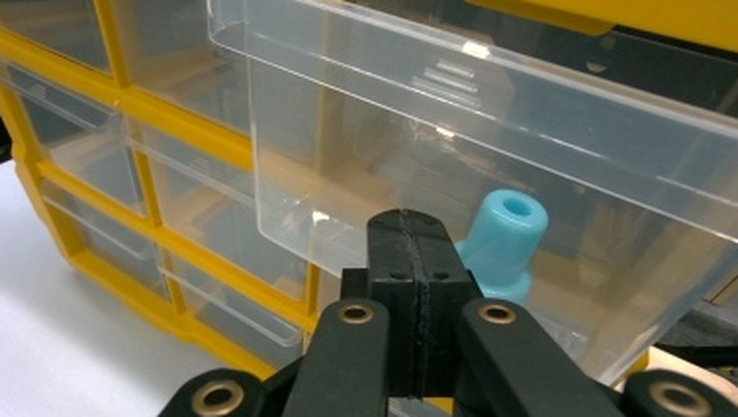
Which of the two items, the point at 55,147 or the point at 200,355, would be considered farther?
the point at 200,355

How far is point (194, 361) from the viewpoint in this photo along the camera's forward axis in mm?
333

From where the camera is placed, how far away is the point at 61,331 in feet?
1.105

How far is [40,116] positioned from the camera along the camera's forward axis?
28.2cm

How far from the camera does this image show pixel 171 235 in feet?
0.889

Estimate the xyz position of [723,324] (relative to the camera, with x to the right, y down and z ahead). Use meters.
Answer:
(1.100, 0.359, 1.313)

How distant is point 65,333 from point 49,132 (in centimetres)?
16.4

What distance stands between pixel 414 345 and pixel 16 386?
0.355 meters

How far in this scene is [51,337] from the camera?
0.332 metres

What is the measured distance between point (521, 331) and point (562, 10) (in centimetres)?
7.5

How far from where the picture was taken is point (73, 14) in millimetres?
210

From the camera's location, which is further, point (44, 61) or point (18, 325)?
point (18, 325)

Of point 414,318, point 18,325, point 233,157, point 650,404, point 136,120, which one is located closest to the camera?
point 650,404

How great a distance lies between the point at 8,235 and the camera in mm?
406

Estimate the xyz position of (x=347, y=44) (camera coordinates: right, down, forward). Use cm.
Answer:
(-0.5, -3.5, 9.1)

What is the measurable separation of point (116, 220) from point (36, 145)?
8.7cm

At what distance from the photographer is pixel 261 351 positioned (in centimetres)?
30.7

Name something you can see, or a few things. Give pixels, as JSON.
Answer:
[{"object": "pulled-out clear drawer", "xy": [500, 151]}]
